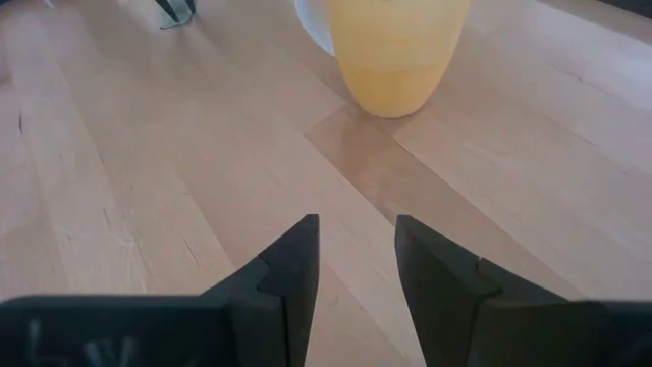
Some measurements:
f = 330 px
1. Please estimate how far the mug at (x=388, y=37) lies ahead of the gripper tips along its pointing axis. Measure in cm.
Roughly 10.2cm.
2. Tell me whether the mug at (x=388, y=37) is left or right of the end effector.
Right, that's it.
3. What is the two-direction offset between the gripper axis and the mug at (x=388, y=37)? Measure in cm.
Shift 2.3cm right and 6.7cm up.
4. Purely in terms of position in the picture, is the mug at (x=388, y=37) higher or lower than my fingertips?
In the picture, the mug at (x=388, y=37) appears higher than the fingertips.
